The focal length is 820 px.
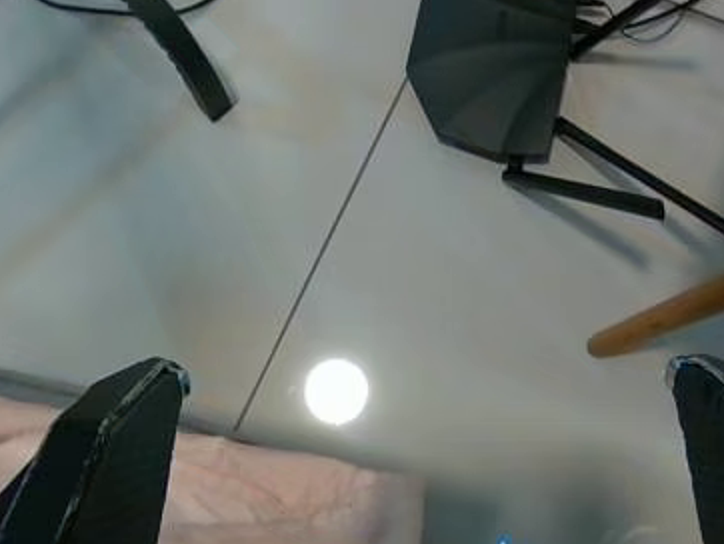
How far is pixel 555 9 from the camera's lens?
0.832 meters

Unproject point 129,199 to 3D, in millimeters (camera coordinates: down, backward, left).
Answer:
(-76, -862, 244)

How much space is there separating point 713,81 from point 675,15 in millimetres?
83

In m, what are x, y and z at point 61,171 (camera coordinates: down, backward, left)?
(-0.107, -0.879, 0.321)

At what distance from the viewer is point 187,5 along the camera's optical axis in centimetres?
91.4

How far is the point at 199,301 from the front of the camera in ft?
2.718

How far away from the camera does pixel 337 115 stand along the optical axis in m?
0.865

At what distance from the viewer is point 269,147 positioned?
0.863 metres

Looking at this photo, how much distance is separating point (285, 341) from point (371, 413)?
112mm

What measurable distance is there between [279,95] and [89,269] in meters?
0.269

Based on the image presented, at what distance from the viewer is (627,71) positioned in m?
0.859

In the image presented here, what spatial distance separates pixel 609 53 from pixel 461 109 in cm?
17.5

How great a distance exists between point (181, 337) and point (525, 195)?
1.228ft

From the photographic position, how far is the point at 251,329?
0.817m

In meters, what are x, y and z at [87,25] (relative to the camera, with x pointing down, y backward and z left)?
(-0.274, -0.921, 0.306)

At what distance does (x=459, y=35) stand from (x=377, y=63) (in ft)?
0.297

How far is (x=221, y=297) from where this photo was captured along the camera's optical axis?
82.8 cm

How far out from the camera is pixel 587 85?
2.828 feet
